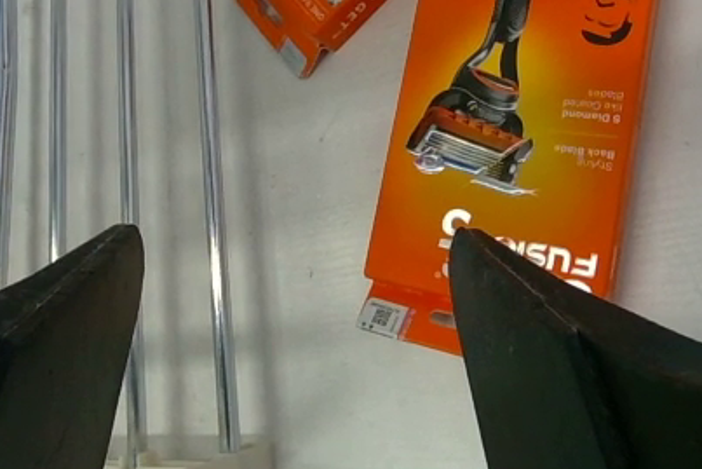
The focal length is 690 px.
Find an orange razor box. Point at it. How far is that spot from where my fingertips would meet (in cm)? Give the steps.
Where the fingertips would meet: at (282, 230), depth ≈ 14.9 cm
Orange razor box: at (526, 114), depth ≈ 27.9 cm
Forward = object depth - fingertip depth = 27.9 - 14.9 = 13.0 cm
Right of the fingertips ≈ 9.7 cm
Down from the fingertips ≈ -3.1 cm
Total distance = √(forward² + right² + down²) = √(13.0² + 9.7² + (-3.1)²) = 16.5 cm
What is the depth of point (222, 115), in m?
0.390
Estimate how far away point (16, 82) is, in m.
0.476
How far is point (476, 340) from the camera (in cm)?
12.7
